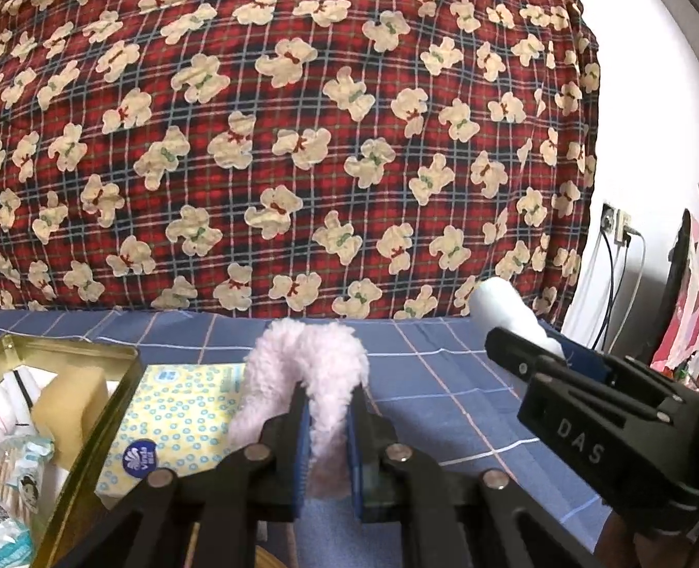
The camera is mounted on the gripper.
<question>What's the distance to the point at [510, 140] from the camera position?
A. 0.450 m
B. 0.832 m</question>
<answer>A</answer>
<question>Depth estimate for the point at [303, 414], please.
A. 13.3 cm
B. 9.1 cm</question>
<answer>B</answer>
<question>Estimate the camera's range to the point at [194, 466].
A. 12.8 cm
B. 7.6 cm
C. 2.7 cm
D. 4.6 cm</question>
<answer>A</answer>
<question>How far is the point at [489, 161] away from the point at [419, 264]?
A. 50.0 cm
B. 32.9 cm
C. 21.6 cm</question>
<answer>C</answer>
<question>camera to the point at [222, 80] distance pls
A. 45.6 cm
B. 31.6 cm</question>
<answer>B</answer>
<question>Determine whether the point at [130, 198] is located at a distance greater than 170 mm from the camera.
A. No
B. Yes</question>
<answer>B</answer>
